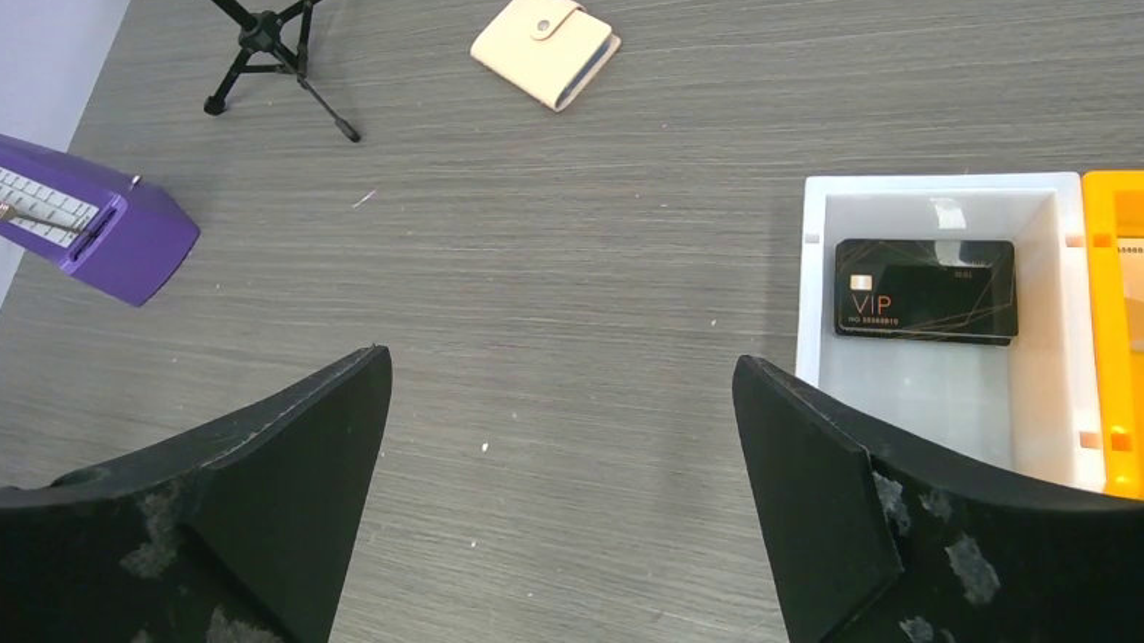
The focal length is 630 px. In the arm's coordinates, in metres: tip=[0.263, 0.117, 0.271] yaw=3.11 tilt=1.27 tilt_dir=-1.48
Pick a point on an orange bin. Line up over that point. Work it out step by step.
Orange bin: pixel (1133, 200)
Where the gripper would land: (710, 471)
Gap right in the image ≈ 0.209 m
Gap up in the image ≈ 0.108 m
Image right, in the arm's axes = (cos(yaw), sin(yaw)) = (cos(3.11), sin(3.11)) = (-1.000, 0.032)
Image up, in the arm's axes = (-sin(yaw), cos(yaw)) = (-0.032, -1.000)
Move = gap right × image right + gap up × image up = 0.209 × (-1.000, 0.032) + 0.108 × (-0.032, -1.000) = (-0.212, -0.101) m
Goal = tip + move = (0.263, 0.117) + (-0.212, -0.101) = (0.051, 0.016) m
Distance to move = √((-0.212)² + (-0.101)²) = 0.235 m
Lined up before moving (within 0.02 m)? 0.235 ≥ 0.02, so no
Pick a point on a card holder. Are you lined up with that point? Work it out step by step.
Card holder: pixel (545, 45)
Where the gripper would land: (710, 471)
Gap right in the image ≈ -0.100 m
Gap up in the image ≈ 0.325 m
Image right, in the arm's axes = (cos(yaw), sin(yaw)) = (cos(3.11), sin(3.11)) = (-1.000, 0.032)
Image up, in the arm's axes = (-sin(yaw), cos(yaw)) = (-0.032, -1.000)
Move = gap right × image right + gap up × image up = -0.100 × (-1.000, 0.032) + 0.325 × (-0.032, -1.000) = (0.090, -0.328) m
Goal = tip + move = (0.263, 0.117) + (0.090, -0.328) = (0.353, -0.211) m
Distance to move = √(0.090² + (-0.328)²) = 0.340 m
Lined up (within 0.02 m)? 0.340 ≥ 0.02, so no
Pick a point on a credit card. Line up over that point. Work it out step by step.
Credit card: pixel (922, 290)
Where the gripper would land: (710, 471)
Gap right in the image ≈ 0.125 m
Gap up in the image ≈ 0.089 m
Image right, in the arm's axes = (cos(yaw), sin(yaw)) = (cos(3.11), sin(3.11)) = (-1.000, 0.032)
Image up, in the arm's axes = (-sin(yaw), cos(yaw)) = (-0.032, -1.000)
Move = gap right × image right + gap up × image up = 0.125 × (-1.000, 0.032) + 0.089 × (-0.032, -1.000) = (-0.128, -0.085) m
Goal = tip + move = (0.263, 0.117) + (-0.128, -0.085) = (0.135, 0.032) m
Distance to move = √((-0.128)² + (-0.085)²) = 0.154 m
Lined up before moving (within 0.02 m)? 0.154 ≥ 0.02, so no
